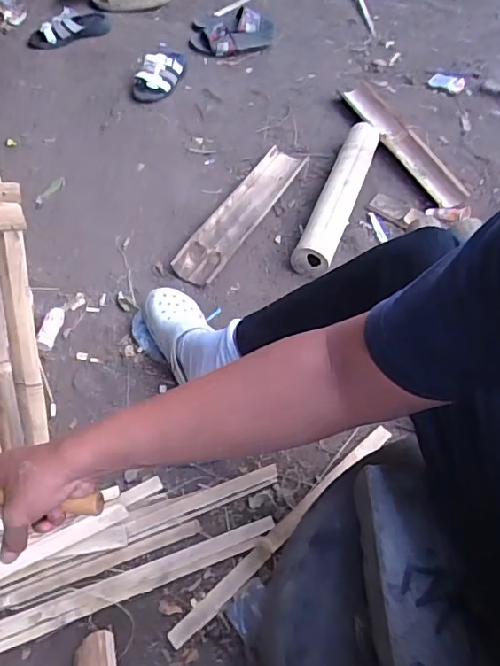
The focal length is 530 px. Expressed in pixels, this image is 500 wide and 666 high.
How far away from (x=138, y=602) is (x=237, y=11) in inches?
69.78

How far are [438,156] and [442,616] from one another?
1205 millimetres

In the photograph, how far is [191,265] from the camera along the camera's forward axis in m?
1.17

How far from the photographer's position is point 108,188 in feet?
4.32

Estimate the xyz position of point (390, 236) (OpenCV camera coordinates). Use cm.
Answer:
(34.1, -23.6, 129.6)

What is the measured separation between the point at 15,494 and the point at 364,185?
1100mm

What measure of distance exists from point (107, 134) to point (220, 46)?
50.3 cm

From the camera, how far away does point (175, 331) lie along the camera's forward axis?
987 mm

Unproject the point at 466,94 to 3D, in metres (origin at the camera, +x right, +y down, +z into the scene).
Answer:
(0.652, -0.719, 1.605)

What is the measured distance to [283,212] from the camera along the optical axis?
51.38 inches

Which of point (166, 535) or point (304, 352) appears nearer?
point (304, 352)

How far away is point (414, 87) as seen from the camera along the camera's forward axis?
5.283 feet

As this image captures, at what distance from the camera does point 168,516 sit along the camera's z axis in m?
0.87

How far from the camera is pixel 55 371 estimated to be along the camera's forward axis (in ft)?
3.37

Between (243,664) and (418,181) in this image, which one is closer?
(243,664)

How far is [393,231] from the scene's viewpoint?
4.245 ft

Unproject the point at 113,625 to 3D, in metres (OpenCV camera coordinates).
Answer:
(-0.200, 0.431, 0.785)

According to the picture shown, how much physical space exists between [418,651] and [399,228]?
0.97 meters

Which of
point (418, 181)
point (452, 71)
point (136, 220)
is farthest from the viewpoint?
point (452, 71)

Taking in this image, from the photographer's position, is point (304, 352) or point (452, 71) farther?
point (452, 71)

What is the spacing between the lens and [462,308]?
13.33 inches

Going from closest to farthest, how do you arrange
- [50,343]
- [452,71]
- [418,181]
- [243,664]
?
[243,664] < [50,343] < [418,181] < [452,71]

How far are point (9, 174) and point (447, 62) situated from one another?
1.37 m
